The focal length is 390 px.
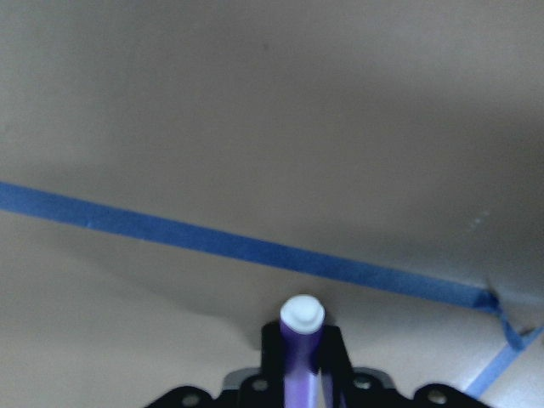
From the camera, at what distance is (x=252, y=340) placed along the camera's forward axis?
173 millimetres

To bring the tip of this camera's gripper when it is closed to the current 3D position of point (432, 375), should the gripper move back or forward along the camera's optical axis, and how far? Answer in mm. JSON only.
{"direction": "forward", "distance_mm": 32}

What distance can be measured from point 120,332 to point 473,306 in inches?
5.95

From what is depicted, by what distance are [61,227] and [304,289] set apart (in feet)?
0.30

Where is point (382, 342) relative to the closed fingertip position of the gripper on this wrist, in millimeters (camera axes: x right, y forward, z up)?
(36, 18, -5)

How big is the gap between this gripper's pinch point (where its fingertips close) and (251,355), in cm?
3.1

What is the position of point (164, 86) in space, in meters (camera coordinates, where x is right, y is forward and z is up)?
(-0.032, 0.115, 0.034)

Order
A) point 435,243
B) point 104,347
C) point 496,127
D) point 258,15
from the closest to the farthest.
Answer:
point 258,15, point 496,127, point 435,243, point 104,347

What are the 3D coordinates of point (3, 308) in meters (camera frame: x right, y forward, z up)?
(-0.108, 0.156, -0.042)

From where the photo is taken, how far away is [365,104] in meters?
0.12

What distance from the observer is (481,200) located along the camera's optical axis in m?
0.14

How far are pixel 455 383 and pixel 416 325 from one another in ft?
0.17

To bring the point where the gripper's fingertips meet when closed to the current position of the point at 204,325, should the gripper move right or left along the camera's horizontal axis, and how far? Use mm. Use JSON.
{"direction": "left", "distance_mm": 42}

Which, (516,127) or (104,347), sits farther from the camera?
(104,347)

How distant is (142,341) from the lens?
17.0 centimetres

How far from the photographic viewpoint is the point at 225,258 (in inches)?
5.86

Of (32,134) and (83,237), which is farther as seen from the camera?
(83,237)

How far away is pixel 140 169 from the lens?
0.420 ft

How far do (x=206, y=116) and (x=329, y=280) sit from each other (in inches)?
3.17

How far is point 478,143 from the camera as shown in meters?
0.13

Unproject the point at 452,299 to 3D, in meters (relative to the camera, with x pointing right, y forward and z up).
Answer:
(0.075, 0.166, -0.041)

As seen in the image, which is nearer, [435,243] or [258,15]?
[258,15]

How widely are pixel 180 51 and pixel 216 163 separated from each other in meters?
0.04

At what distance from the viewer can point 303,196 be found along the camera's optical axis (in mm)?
136

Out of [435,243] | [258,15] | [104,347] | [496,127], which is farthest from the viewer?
[104,347]

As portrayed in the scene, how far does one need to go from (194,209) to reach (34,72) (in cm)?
6.2

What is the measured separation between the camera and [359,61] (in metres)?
0.11
